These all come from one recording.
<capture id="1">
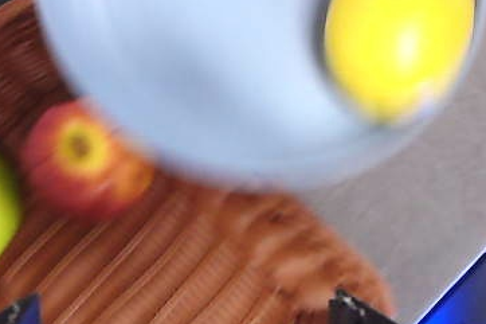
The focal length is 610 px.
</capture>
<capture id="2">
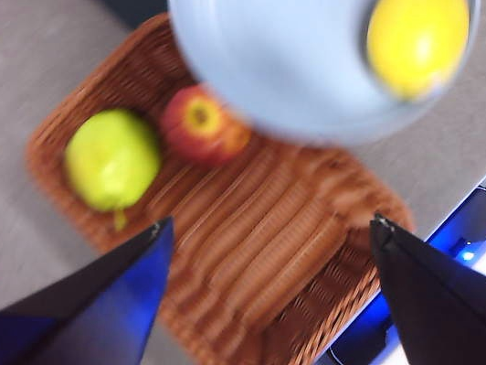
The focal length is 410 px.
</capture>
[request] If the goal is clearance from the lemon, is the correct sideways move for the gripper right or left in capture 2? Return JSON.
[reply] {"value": "left"}
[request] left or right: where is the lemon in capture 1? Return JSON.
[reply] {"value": "right"}
